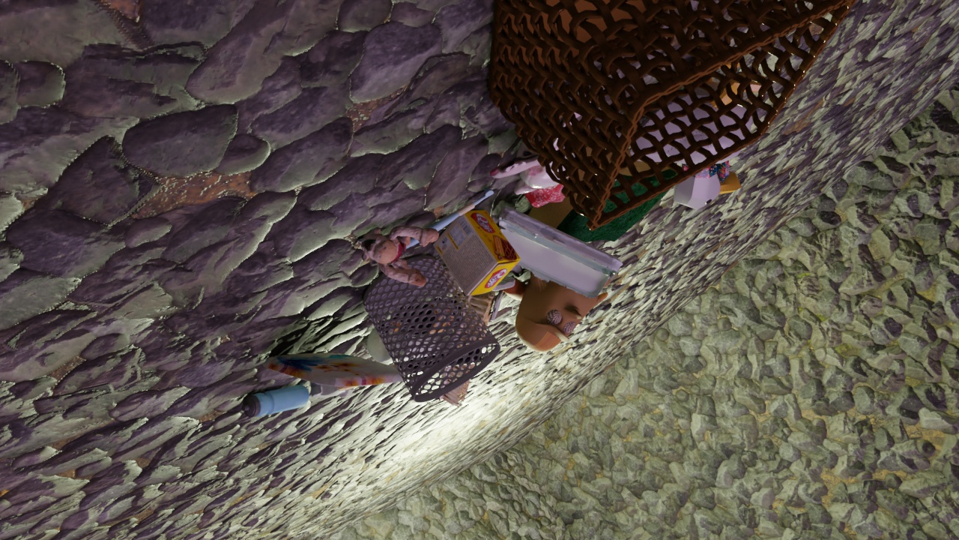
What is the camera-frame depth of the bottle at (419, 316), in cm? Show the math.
Opposite edges: (376, 327), (451, 326)
True span parallel to the image plane ≈ 13.4 cm
Span in the image = sqrt((451 - 376)^2 + (327 - 326)^2) = 75 px
Focal length ≈ 690 px
Distance from the camera = focal length * true span / span in the image = 690 * 13.4 / 75 = 123.3 cm
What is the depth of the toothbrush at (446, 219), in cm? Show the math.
Opposite edges: (407, 245), (494, 191)
True span parallel to the image plane ≈ 15.0 cm
Span in the image = sqrt((494 - 407)^2 + (245 - 191)^2) = 102 px
Distance from the camera = focal length * true span / span in the image = 690 * 15.0 / 102 = 101.5 cm
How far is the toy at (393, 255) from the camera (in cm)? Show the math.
Opposite edges: (359, 241), (435, 241)
True span parallel to the image plane ≈ 10.5 cm
Span in the image = 435 - 359 = 76 px
Distance from the camera = focal length * true span / span in the image = 690 * 10.5 / 76 = 95.3 cm
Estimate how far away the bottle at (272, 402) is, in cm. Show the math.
Opposite edges: (242, 408), (309, 394)
True span parallel to the image plane ≈ 12.0 cm
Span in the image = sqrt((309 - 242)^2 + (408 - 394)^2) = 68 px
Distance from the camera = focal length * true span / span in the image = 690 * 12.0 / 68 = 121.8 cm
